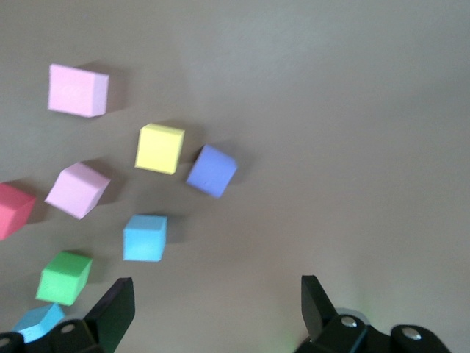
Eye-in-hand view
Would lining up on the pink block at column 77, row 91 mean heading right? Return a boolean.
false
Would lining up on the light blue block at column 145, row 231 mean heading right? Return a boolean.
false
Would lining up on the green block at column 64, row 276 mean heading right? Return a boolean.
false
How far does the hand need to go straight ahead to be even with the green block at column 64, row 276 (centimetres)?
31.3 centimetres
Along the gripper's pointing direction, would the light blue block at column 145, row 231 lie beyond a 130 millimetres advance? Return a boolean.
true
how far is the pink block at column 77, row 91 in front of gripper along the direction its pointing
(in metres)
0.266 metres
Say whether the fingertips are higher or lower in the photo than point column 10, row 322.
higher
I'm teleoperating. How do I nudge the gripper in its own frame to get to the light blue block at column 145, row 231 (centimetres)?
14.0 centimetres left; 6.7 centimetres down; 31.2 centimetres forward
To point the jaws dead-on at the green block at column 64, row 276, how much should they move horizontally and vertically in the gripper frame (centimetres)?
28.6 centimetres left; 14.8 centimetres down
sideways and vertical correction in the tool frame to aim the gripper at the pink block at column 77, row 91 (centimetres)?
21.7 centimetres left; 15.5 centimetres up
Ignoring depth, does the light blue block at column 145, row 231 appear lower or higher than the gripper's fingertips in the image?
higher
